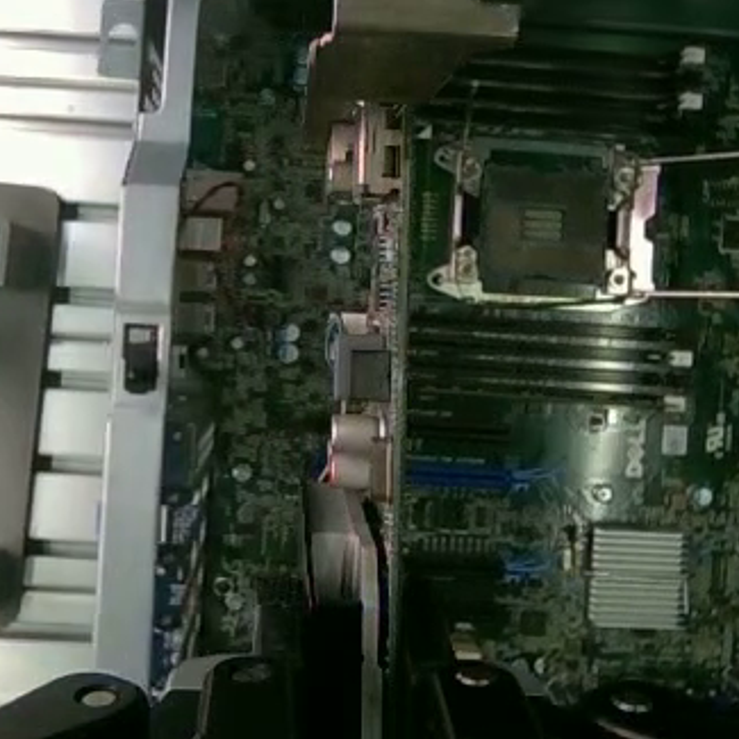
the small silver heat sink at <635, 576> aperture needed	1.7 inches
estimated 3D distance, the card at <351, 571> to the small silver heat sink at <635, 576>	12.1 inches
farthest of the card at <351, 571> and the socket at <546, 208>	the socket
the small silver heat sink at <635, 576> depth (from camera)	16.0 inches
